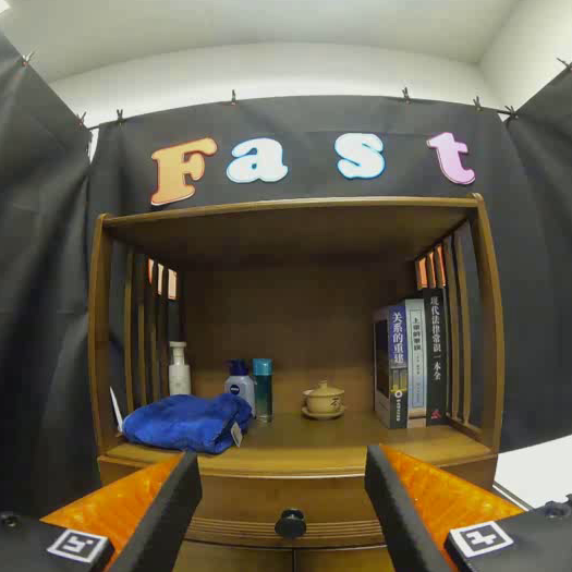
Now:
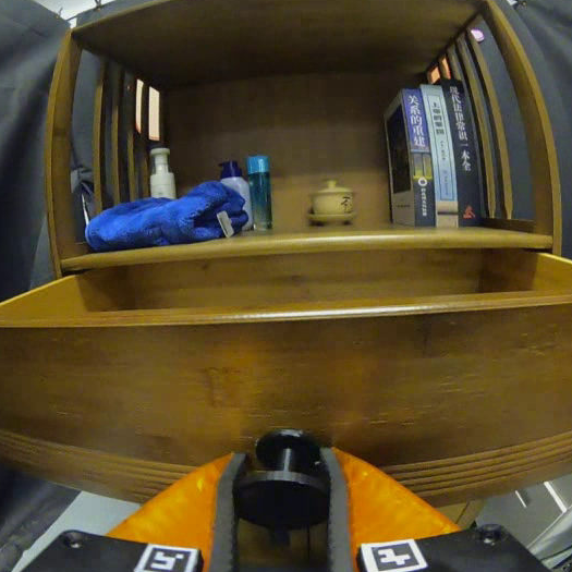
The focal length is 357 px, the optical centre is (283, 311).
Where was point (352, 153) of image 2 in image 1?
[343, 342]
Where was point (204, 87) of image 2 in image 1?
[216, 272]
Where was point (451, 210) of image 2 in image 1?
[420, 415]
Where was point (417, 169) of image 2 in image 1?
[395, 383]
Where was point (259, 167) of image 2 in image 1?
[263, 369]
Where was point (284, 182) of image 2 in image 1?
[283, 373]
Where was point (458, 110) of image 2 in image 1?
[435, 322]
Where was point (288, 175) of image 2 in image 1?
[286, 366]
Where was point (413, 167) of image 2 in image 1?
[392, 381]
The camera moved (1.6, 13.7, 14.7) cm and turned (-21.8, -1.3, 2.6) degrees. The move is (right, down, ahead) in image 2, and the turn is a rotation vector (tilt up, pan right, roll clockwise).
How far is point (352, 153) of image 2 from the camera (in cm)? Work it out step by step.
Same point in image 1: (343, 342)
Lens distortion: too large to triangulate
Estimated depth: about 62.7 cm
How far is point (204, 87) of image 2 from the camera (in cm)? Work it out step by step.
Same point in image 1: (216, 272)
Lens distortion: too large to triangulate
Estimated depth: about 60.3 cm
